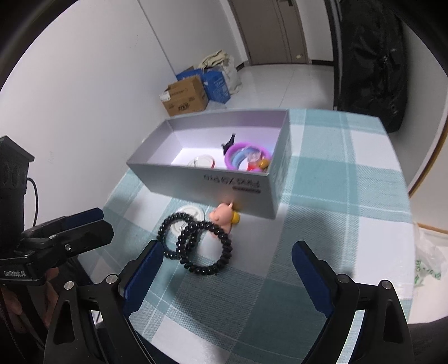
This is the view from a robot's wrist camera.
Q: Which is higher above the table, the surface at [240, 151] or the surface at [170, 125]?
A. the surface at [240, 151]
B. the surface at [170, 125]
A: B. the surface at [170, 125]
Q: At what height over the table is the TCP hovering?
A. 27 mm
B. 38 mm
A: A. 27 mm
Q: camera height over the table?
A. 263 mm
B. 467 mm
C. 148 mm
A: C. 148 mm
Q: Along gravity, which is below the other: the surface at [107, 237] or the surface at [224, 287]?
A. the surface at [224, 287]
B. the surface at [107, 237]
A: A. the surface at [224, 287]
